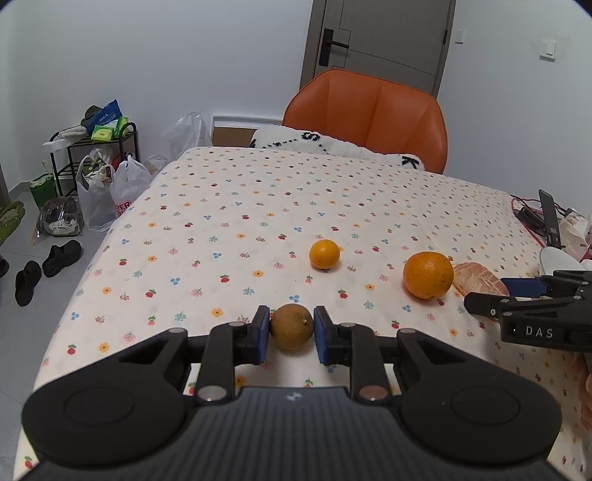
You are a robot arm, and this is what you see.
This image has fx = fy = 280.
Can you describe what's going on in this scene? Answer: A black gripper holds a small round brown item above a table covered in a patterned cloth, with orange fruits and a second gripper farther along. Behind the table are a chair and a closed grey door. Shoes, plastic bags and a small black rack sit on the floor to the left.
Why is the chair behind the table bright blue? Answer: The chair isn't blue; it's an orange-brown colour.
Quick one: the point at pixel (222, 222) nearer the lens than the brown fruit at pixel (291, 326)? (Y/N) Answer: N
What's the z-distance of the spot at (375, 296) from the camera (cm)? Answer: 20.8
